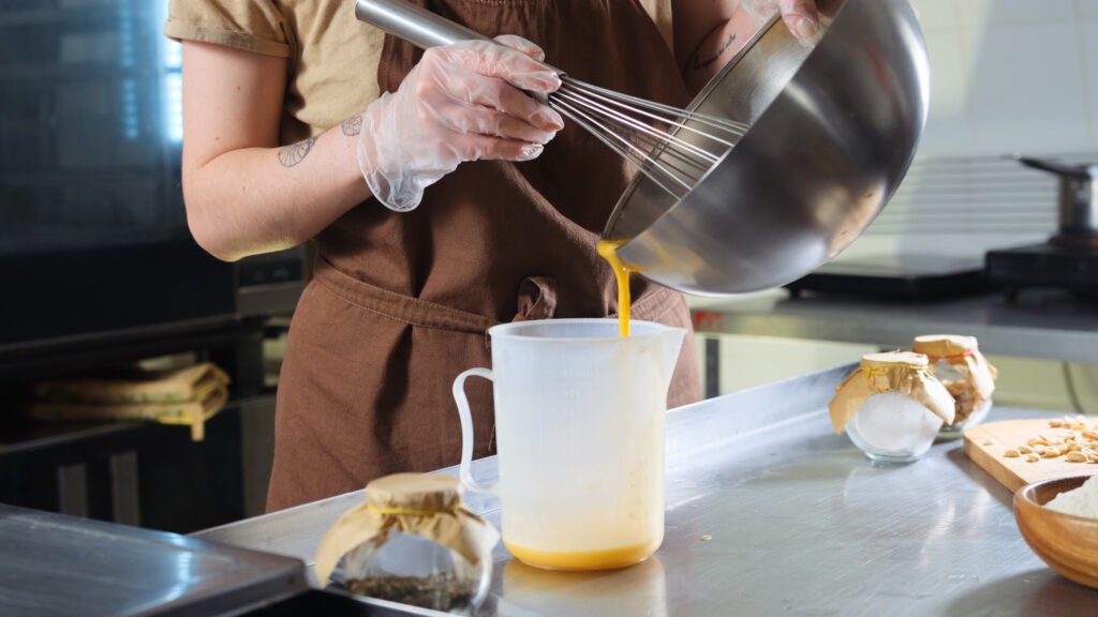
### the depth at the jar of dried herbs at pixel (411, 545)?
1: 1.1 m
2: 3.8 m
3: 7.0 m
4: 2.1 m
1

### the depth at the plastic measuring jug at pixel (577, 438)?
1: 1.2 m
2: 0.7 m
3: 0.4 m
1

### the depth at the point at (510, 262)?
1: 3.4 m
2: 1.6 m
2

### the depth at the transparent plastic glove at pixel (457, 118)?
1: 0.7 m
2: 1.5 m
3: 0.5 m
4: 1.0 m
2

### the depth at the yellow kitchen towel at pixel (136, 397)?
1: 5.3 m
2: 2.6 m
2

